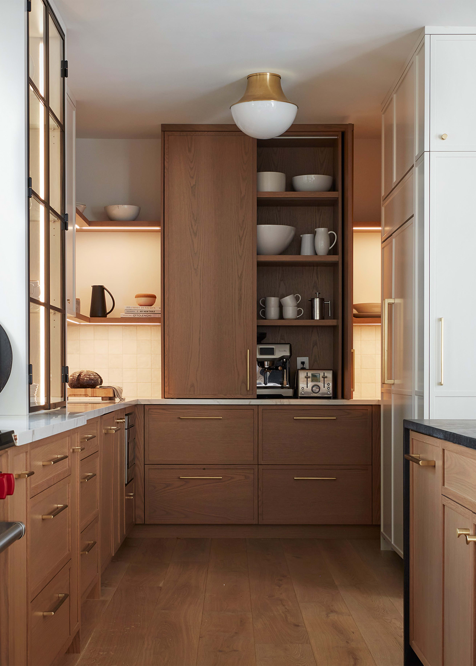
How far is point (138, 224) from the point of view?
397 centimetres

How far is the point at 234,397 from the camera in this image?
371cm

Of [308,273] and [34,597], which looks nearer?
[34,597]

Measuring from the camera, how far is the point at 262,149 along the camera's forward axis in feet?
13.5

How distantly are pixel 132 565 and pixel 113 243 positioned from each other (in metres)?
2.22

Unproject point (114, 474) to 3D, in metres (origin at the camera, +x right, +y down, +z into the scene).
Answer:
(-0.65, 0.74, 3.03)

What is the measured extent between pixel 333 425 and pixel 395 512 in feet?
2.15

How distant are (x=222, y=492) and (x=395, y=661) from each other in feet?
5.49

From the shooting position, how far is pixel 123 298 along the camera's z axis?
4.20 m

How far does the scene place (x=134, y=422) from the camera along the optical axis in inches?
143

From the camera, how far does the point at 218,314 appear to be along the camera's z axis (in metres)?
3.75

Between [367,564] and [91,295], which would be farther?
[91,295]

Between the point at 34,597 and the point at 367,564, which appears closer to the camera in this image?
the point at 34,597

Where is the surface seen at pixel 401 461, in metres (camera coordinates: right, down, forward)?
(0.86, 0.68, 3.07)

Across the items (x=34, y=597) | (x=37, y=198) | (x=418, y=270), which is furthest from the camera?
(x=418, y=270)

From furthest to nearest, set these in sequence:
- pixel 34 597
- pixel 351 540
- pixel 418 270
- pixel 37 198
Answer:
pixel 351 540, pixel 418 270, pixel 37 198, pixel 34 597

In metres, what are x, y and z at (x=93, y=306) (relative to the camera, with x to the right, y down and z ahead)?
(-0.98, -0.18, 3.95)

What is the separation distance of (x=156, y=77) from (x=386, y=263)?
168 cm

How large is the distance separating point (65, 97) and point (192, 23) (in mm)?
694

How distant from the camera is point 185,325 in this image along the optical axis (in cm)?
375

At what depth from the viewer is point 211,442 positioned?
362 cm

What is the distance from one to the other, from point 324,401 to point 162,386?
1034 millimetres

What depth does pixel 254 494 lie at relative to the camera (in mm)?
3613
